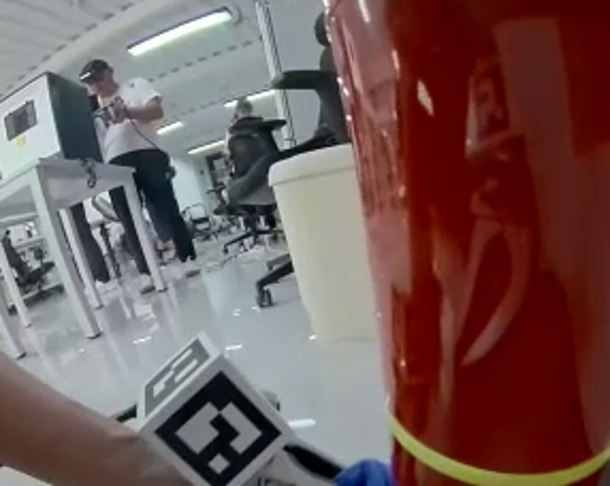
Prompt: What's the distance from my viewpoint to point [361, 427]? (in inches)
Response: 15.3 inches

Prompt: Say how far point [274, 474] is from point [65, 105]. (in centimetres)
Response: 194.0 centimetres

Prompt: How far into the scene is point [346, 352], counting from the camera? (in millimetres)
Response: 633 millimetres

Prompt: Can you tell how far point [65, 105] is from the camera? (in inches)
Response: 57.0 inches

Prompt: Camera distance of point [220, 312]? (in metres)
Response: 1.145 metres

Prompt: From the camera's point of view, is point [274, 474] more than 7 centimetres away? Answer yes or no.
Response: Yes

